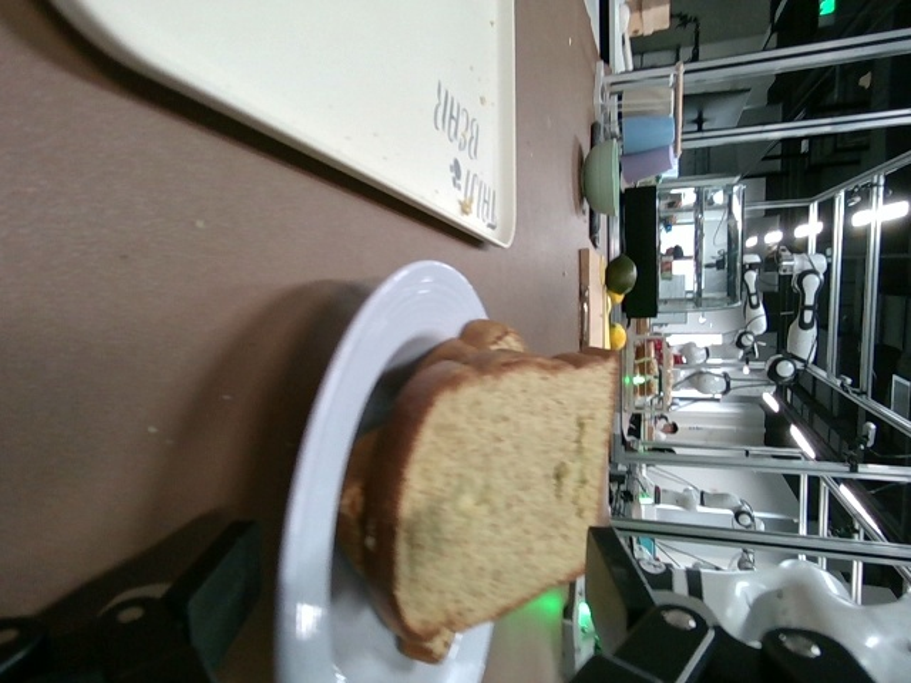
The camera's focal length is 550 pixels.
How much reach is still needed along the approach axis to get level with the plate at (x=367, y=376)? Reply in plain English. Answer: Roughly 0.8 in ahead of the tips.
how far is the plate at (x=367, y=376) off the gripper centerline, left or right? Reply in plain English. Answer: Roughly 0.8 in to the left for the plate at (x=367, y=376).
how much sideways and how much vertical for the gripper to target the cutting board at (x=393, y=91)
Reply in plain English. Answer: It needs 0.9 in to the left and 6.9 in up.
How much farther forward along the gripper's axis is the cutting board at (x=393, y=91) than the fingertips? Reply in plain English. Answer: About 4.6 in along the axis.
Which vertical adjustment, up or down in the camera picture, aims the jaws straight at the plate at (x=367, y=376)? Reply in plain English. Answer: Up, toward the plate at (x=367, y=376).
